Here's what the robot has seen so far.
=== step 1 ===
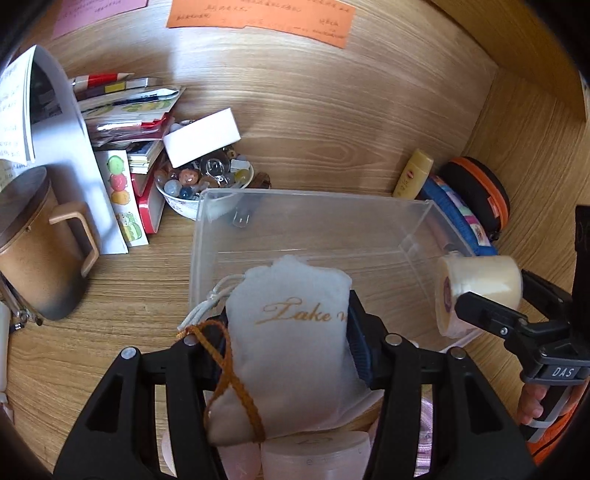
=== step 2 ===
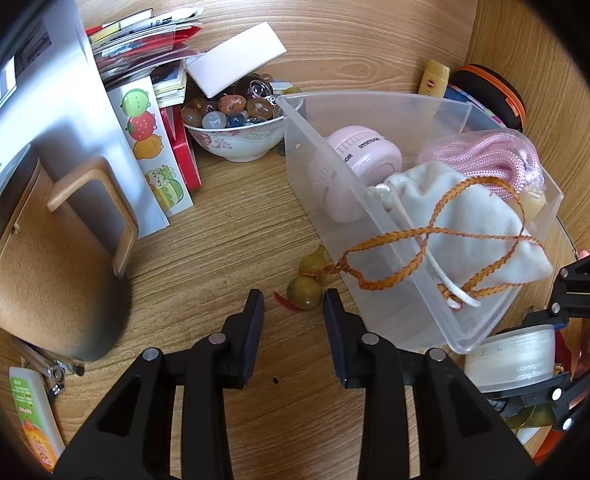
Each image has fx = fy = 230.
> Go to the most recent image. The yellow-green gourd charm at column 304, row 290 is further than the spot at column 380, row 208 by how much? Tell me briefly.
About 4.7 cm further away.
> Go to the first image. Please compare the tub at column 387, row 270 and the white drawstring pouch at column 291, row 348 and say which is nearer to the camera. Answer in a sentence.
The white drawstring pouch is closest.
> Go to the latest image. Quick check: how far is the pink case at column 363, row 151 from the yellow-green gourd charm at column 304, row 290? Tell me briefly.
Close to 8.2 cm.
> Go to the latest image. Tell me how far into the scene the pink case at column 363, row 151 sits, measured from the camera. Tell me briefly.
Looks like 11.3 cm.
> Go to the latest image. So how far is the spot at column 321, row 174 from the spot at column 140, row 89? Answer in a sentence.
It's about 11.4 cm.
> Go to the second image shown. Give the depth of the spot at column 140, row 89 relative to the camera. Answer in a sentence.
I'd say 8.3 cm.
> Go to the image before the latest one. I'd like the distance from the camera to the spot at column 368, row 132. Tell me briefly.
29.9 cm, roughly.
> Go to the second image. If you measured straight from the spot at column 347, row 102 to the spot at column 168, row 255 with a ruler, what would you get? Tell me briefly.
About 16.9 cm apart.
